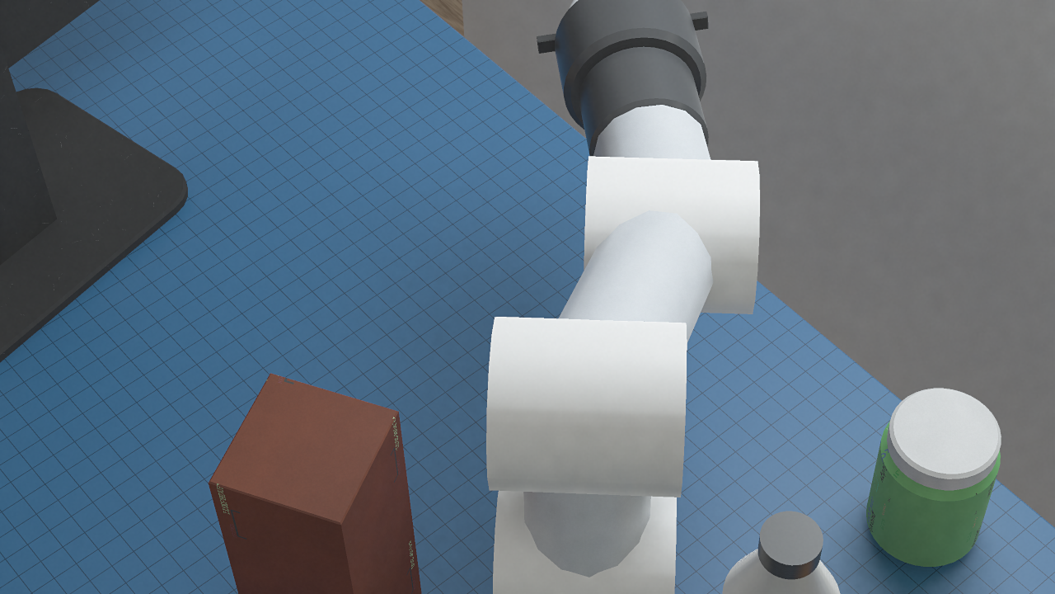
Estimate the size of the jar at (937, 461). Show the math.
Actual span ~ 10.6 cm
Edge pixels: (909, 562), (957, 391)
Apparent span = sqrt((957 - 909)**2 + (562 - 391)**2) = 178 px
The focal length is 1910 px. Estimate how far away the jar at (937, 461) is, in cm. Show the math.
Depth = focal length * actual span / apparent span = 1910 * 10.6 / 178 = 113.7 cm
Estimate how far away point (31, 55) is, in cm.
139.2
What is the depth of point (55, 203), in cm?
128.7
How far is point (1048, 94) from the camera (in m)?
1.45
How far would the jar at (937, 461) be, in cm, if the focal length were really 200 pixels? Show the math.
Depth = focal length * actual span / apparent span = 200 * 10.6 / 178 = 11.9 cm
